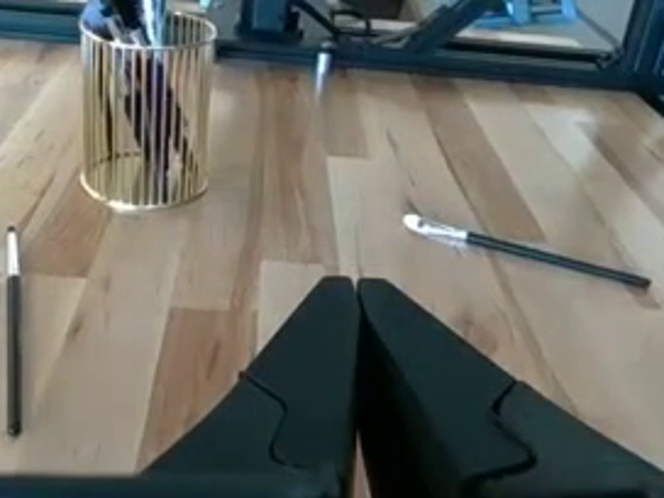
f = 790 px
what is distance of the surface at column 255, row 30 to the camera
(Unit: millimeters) about 730 mm
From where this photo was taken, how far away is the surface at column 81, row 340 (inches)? about 14.3 in
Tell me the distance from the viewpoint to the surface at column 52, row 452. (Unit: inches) about 12.0 in
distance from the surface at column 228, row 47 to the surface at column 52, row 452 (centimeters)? about 49.6 cm
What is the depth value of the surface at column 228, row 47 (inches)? about 28.5 in
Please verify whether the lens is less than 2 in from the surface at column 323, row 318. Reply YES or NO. NO
